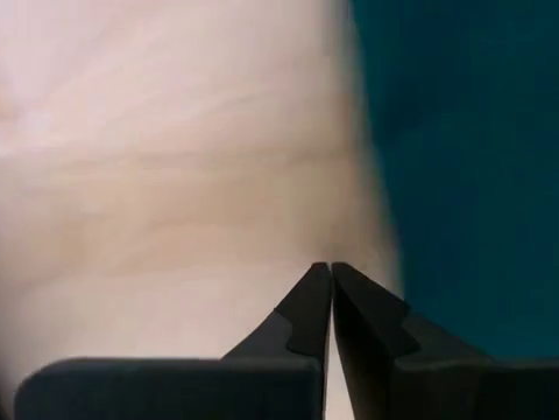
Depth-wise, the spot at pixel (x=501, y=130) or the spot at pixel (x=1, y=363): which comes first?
the spot at pixel (x=501, y=130)
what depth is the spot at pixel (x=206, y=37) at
0.097m
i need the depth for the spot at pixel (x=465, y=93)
0.088m
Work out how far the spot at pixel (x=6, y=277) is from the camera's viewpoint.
0.140m
